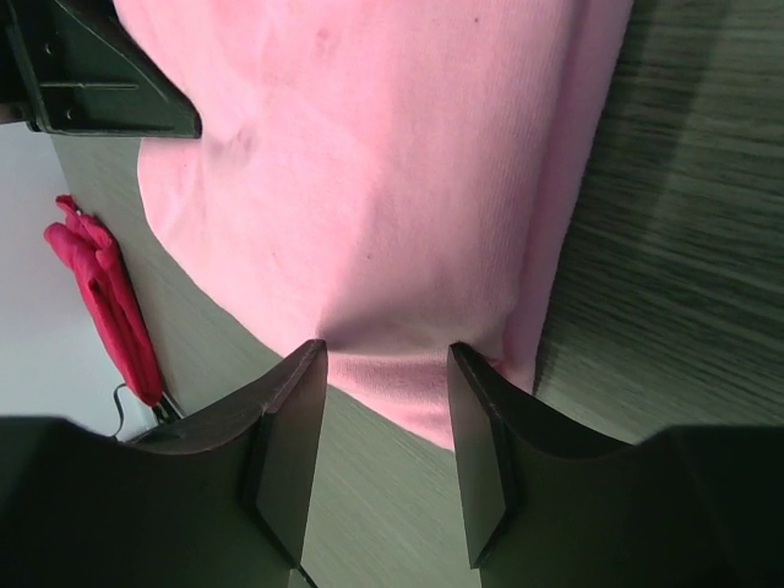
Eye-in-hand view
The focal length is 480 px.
1. Along the approach vector, what's the offset from the TCP to the pink cloth at (371, 196)?
about 3.8 cm
2. To get my fingers lined up with the pink cloth at (371, 196), which way and how far do I move sideways?
left: 0.4 cm
